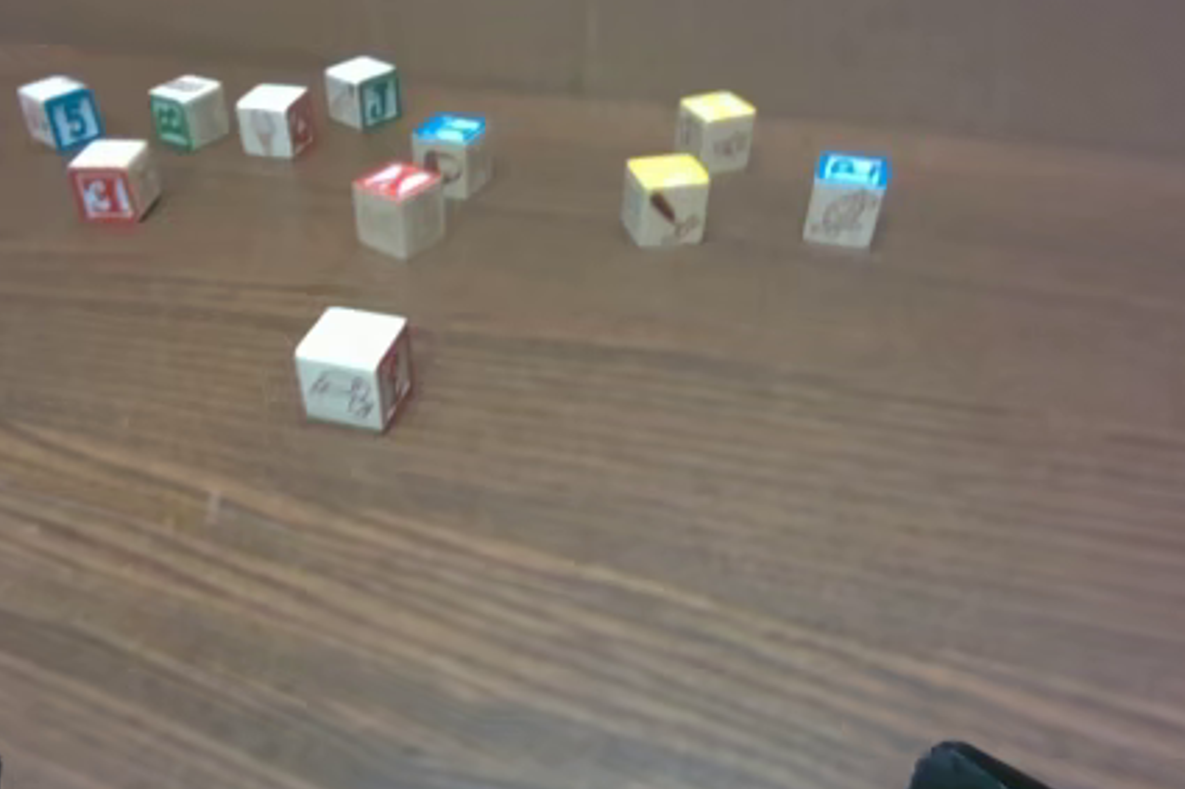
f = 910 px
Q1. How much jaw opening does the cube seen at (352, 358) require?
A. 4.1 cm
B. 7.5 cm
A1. A

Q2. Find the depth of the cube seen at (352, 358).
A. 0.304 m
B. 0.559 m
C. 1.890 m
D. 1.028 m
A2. A

